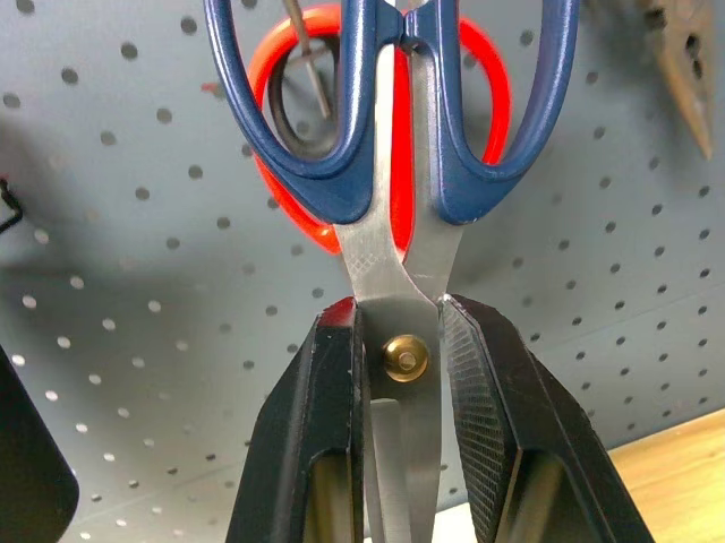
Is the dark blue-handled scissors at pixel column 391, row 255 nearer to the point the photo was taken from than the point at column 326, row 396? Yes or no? no
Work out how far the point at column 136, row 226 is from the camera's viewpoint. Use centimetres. ~20.8 cm
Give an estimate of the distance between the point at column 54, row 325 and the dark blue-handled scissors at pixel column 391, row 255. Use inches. ~8.3 in
